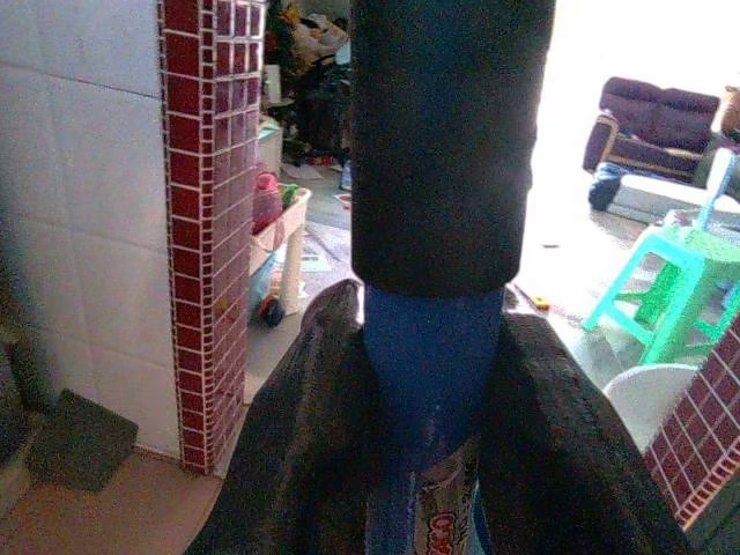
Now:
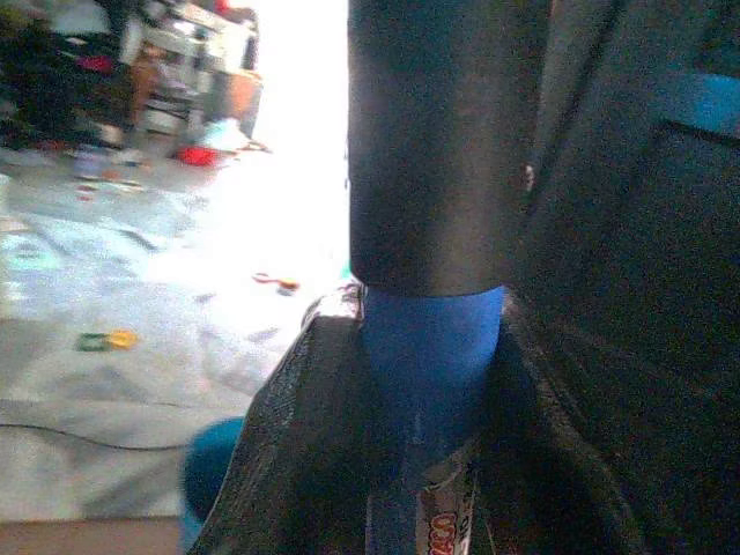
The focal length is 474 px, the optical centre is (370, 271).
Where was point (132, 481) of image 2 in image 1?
hidden
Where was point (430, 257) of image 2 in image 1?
moved
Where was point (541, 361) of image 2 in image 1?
on the gripper
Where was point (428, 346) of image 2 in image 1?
moved
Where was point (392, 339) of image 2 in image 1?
on the gripper
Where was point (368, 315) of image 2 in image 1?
on the gripper
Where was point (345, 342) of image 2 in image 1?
on the gripper
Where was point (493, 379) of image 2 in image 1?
on the gripper
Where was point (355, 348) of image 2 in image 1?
on the gripper
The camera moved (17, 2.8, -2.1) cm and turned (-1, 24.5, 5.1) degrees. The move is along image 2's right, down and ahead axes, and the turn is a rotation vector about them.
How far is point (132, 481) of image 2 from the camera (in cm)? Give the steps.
In image 1: hidden, so can't triangulate
Depth ≈ 95.5 cm
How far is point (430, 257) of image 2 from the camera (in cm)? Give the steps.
In image 1: it moved, so can't triangulate
Depth ≈ 6.1 cm
